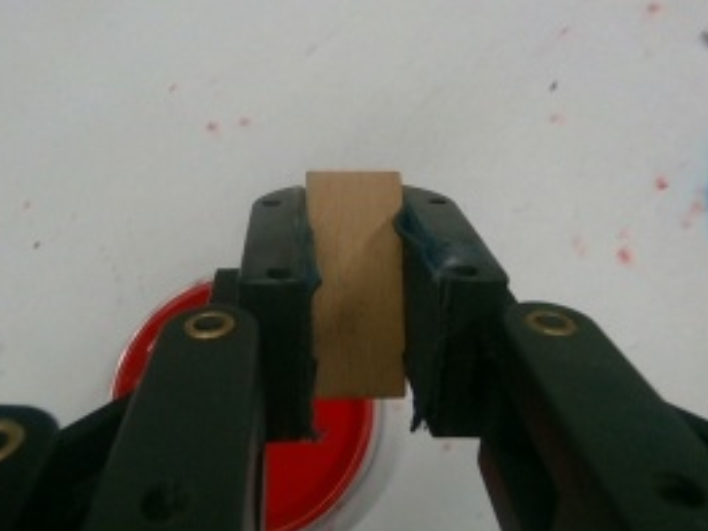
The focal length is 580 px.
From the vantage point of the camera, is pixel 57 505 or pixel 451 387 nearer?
pixel 57 505

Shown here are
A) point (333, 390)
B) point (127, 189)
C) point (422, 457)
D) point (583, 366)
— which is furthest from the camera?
point (127, 189)

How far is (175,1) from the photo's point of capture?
229 millimetres

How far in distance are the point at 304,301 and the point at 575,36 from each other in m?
0.19

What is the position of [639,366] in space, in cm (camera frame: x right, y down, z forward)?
(8.6, 3.1, 18.0)

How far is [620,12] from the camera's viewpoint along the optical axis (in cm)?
22.1

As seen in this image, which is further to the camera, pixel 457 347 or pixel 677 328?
pixel 677 328

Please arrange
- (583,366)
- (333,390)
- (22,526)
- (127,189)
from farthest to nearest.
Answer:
(127,189) > (333,390) > (583,366) > (22,526)

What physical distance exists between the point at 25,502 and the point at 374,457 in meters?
0.13

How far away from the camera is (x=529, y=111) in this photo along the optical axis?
209 mm

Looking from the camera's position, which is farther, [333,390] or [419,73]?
[419,73]

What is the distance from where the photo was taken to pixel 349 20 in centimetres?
22.4

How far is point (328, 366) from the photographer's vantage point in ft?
0.33

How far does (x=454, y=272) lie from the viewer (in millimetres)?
84

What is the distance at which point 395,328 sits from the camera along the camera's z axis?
0.10 metres

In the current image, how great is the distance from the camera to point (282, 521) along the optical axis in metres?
0.15

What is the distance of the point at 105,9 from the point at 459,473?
21.7cm

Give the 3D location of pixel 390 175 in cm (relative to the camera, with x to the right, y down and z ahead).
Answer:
(0.6, -1.6, 10.2)

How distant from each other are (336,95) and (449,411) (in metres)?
0.15

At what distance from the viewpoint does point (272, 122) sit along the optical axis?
0.21 metres

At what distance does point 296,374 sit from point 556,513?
3.7 cm

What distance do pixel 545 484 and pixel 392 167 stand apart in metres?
0.14

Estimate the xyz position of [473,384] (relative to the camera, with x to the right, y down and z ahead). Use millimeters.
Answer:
(17, 18, 86)
